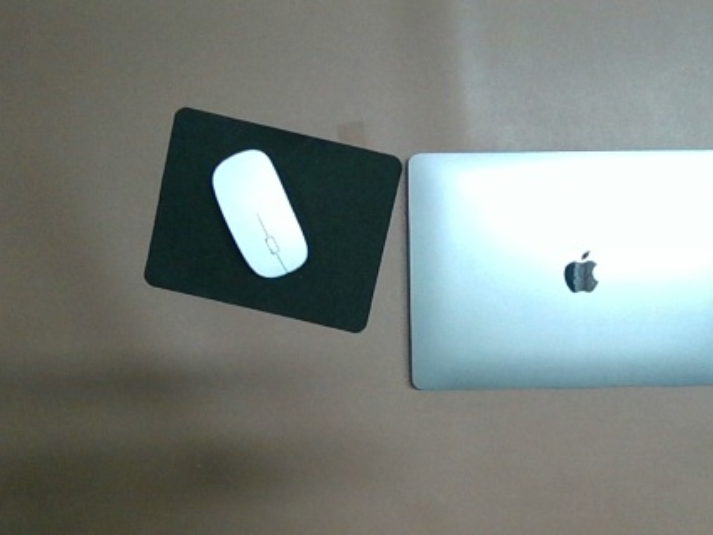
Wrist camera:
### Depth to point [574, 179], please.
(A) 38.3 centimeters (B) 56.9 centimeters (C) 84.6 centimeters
(B) 56.9 centimeters

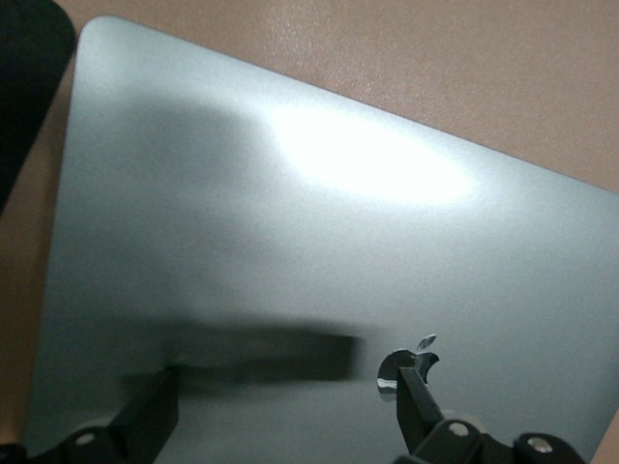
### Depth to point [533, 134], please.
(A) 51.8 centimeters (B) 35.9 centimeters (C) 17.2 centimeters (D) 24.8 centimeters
(C) 17.2 centimeters

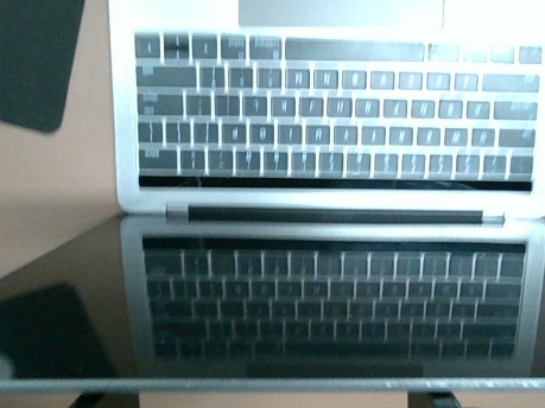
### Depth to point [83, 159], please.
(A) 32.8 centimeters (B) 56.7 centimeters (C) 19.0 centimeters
(A) 32.8 centimeters

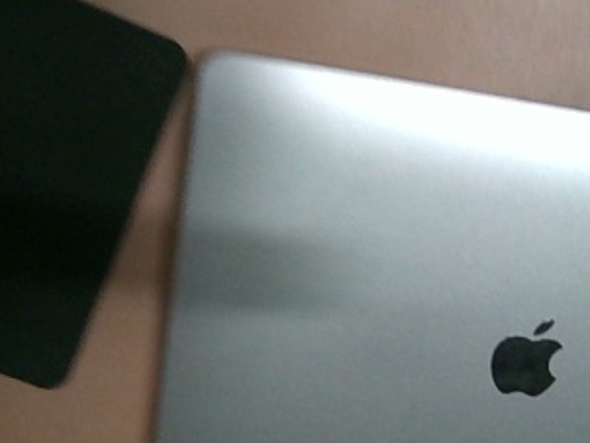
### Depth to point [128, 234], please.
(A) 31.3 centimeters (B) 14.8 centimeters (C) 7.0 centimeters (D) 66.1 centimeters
(A) 31.3 centimeters

